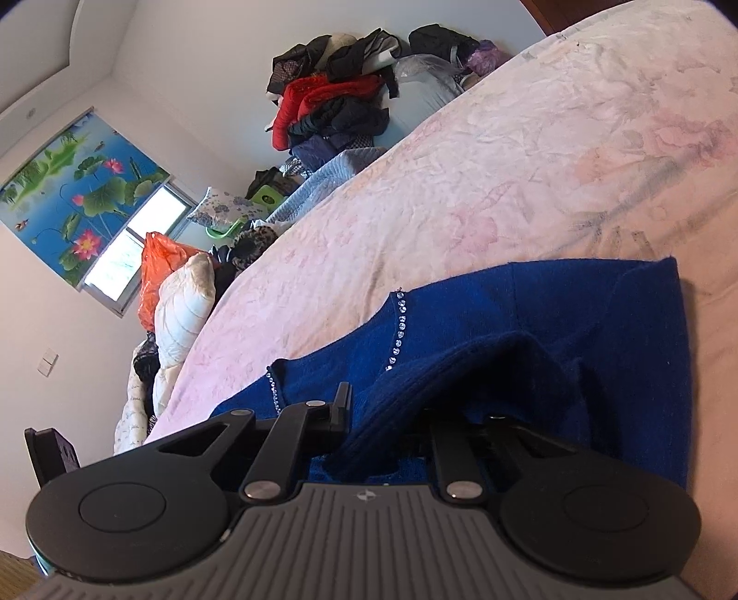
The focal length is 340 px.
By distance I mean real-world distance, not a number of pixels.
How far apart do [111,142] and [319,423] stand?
3.063 meters

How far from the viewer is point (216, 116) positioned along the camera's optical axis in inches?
88.96

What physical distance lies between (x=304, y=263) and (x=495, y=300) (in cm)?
37.7

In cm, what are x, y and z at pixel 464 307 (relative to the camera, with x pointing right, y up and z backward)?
(6.2, 0.1, -20.4)

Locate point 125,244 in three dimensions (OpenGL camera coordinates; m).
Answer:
(-1.698, 0.460, -2.001)

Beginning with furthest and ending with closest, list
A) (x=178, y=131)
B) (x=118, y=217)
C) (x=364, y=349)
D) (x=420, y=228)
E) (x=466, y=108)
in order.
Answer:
1. (x=178, y=131)
2. (x=118, y=217)
3. (x=466, y=108)
4. (x=420, y=228)
5. (x=364, y=349)

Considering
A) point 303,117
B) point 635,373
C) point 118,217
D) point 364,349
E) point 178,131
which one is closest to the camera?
point 635,373

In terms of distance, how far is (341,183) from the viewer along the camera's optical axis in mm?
846

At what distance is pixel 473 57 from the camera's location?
4.329 feet

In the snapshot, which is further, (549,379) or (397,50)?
(397,50)

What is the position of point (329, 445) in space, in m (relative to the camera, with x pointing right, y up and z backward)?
(-0.010, -0.038, -0.091)

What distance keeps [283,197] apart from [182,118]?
1252 mm

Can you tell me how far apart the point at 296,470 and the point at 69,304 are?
8.105ft

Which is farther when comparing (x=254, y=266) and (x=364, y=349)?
(x=254, y=266)

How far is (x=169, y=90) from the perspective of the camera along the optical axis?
209.9 centimetres

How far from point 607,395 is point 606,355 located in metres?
0.016

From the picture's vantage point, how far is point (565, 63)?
0.271 m

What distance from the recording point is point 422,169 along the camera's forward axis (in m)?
0.392

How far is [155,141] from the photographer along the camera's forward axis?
7.334ft

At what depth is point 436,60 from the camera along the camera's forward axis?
52.71 inches

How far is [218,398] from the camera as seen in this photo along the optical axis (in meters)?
0.463

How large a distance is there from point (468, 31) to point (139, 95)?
272.4 cm

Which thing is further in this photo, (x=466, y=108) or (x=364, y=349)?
(x=466, y=108)
